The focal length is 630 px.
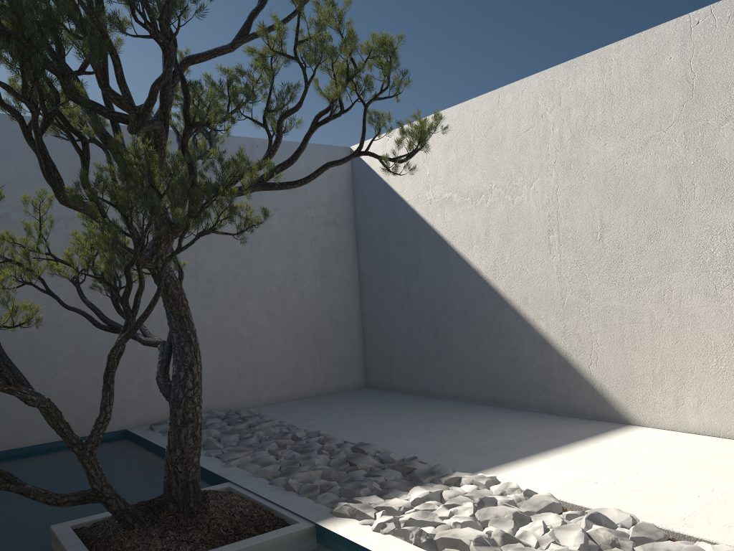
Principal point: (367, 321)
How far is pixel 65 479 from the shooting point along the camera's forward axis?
436cm

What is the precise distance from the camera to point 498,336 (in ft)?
18.5

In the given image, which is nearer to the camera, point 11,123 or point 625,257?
point 625,257

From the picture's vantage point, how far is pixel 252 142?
21.4 ft

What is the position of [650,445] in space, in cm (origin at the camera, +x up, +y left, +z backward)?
(-79, -181, -405)

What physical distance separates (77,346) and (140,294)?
3.38 metres

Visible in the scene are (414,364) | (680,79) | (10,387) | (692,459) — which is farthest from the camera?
(414,364)

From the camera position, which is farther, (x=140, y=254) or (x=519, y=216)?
(x=519, y=216)

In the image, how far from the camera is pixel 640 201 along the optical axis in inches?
176

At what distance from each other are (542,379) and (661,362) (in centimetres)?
105

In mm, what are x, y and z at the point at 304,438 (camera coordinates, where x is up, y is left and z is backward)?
(-902, 478, -4886)

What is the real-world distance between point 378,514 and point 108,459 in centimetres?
268

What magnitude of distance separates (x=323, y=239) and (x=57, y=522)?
167 inches

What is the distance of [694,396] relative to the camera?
168 inches

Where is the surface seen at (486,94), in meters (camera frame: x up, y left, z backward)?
(1.98, -1.04, -5.52)

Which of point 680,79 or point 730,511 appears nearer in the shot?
point 730,511

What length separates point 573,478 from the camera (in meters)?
3.50

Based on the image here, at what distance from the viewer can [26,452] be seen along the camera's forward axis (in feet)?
17.4

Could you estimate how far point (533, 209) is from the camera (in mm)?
5213

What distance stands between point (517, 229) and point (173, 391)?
3.39 m

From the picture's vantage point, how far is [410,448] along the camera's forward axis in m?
4.40

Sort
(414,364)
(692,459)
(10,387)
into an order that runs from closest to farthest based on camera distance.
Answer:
(10,387)
(692,459)
(414,364)

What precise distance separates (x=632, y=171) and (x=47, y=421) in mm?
3992
